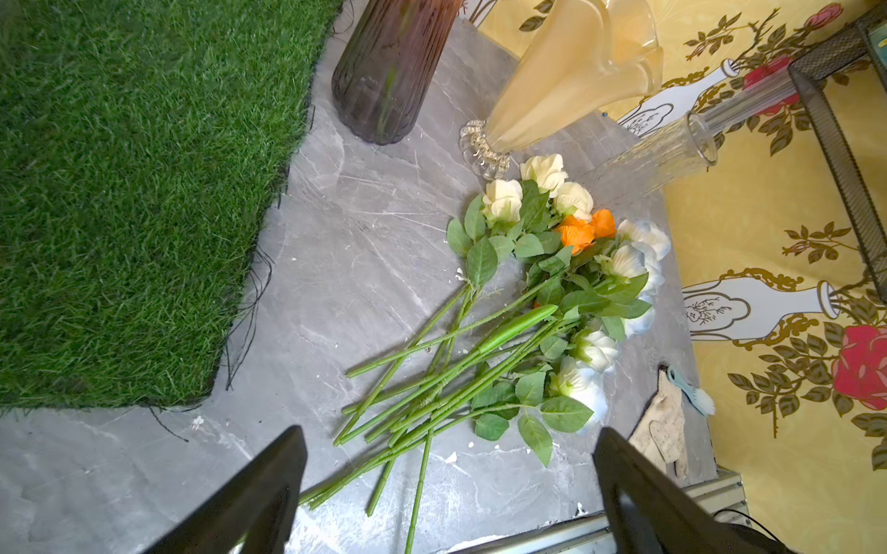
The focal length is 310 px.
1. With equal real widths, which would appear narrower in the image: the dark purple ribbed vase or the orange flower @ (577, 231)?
the orange flower
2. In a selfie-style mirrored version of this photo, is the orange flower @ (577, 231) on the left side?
yes
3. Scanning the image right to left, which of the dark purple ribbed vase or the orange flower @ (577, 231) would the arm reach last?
the dark purple ribbed vase
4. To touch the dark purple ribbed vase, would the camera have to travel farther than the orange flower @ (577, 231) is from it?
no
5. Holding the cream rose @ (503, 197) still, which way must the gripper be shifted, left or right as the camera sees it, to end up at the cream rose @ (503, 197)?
right
